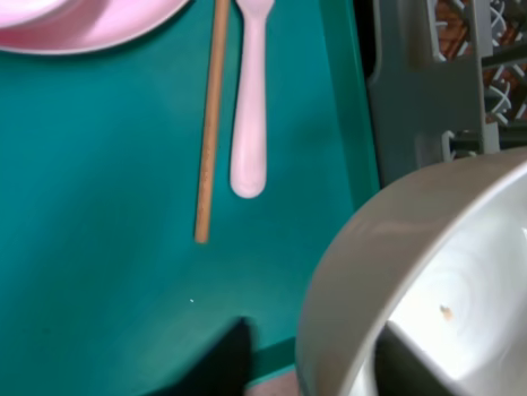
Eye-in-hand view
Prompt: Which way along the image's horizontal axis does the teal tray at pixel <81, 270> need to go to meet the white bowl at pixel <454, 261>? Pick left or right.
A) left
B) right
Response: B)

Prompt: hey, is the white fork at pixel <248, 180> to the right of the gripper right now?
A) No
B) Yes
Response: A)

Prompt: To bring the thin wooden stick at pixel <213, 128> to the teal tray at pixel <81, 270>, is the motion to the right or to the left in the image?
A) right
B) left
Response: B)

Prompt: To bring the white fork at pixel <248, 180> over to the white bowl at pixel <454, 261>, does the robot need to move it down or up in the image?
A) down
B) up
Response: A)

Prompt: Relative to where the white bowl at pixel <454, 261> is, is the white fork at pixel <248, 180> farther from the lens or closer to it?
A) farther
B) closer
Response: A)

